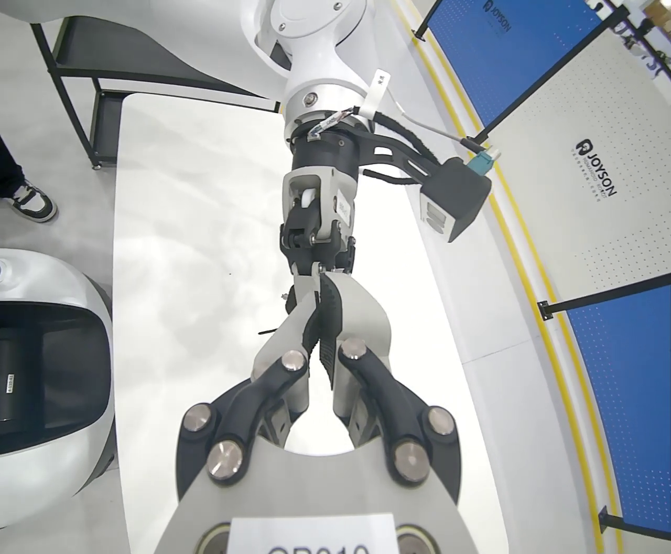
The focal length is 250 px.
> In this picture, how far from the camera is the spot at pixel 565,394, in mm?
1437
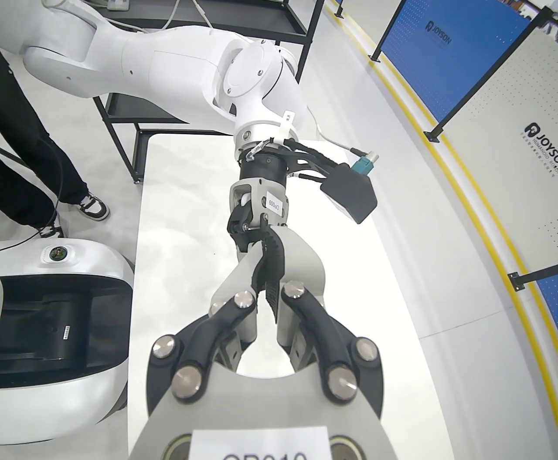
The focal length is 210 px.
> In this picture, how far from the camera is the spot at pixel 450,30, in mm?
1421
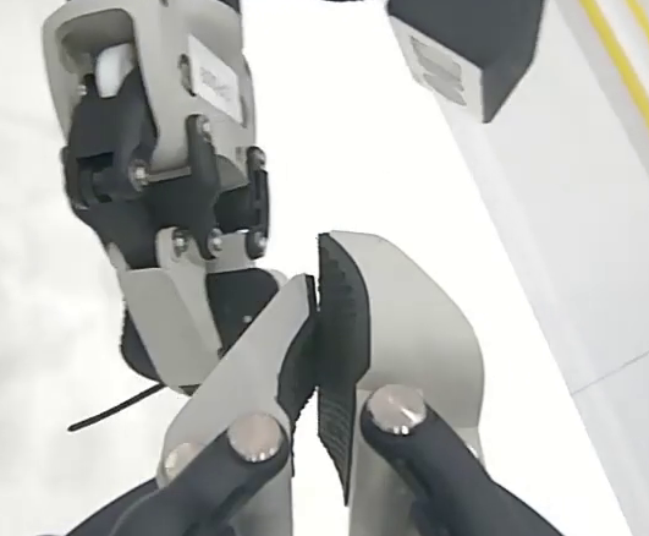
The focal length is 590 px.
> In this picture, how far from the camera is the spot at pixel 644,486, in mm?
1295
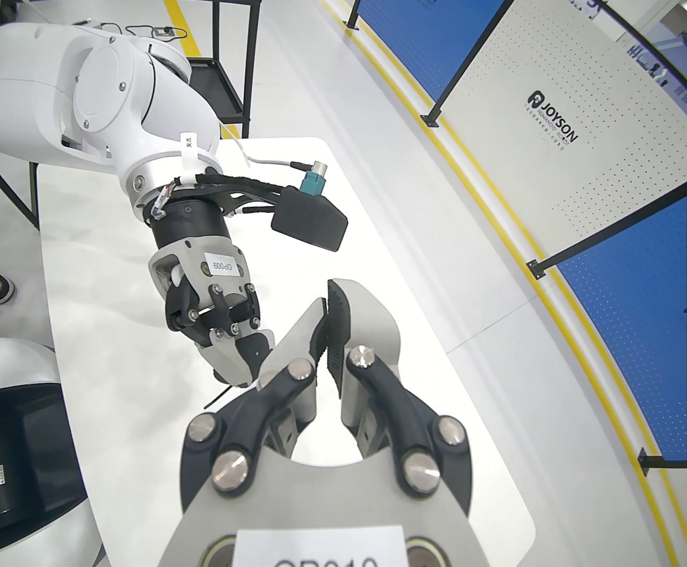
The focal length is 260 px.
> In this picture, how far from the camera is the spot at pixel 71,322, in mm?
339
